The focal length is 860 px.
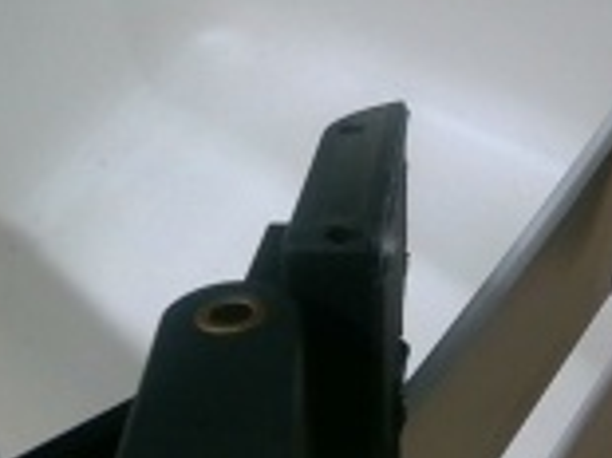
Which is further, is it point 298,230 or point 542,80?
point 542,80

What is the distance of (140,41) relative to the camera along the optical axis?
334 mm

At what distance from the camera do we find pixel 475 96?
10.79 inches

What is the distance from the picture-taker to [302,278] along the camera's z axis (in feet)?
0.244

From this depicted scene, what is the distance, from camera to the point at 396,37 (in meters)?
0.285

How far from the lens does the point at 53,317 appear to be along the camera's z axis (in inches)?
11.46

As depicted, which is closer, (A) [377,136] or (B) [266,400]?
(B) [266,400]

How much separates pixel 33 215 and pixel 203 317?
0.266 m

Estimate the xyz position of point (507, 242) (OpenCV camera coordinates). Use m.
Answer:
(0.060, 0.004, 0.253)

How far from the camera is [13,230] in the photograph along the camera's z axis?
31.9 centimetres

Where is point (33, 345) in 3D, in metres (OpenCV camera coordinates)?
(-0.082, 0.035, 0.284)

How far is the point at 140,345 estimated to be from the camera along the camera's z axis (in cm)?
27.7

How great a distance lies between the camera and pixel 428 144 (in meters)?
0.281

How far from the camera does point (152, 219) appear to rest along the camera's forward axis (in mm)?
304

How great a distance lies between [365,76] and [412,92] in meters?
0.019

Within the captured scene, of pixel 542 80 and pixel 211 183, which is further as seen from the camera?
pixel 211 183

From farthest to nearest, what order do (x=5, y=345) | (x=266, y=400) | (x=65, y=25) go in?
(x=65, y=25) > (x=5, y=345) > (x=266, y=400)

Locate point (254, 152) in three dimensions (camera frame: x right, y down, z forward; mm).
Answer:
(-17, -27, 303)

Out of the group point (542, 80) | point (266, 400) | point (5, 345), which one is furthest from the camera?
point (5, 345)

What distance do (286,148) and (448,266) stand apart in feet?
0.248

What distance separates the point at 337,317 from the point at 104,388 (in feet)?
0.682

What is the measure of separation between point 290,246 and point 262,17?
259 mm

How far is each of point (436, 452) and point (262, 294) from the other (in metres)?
0.033
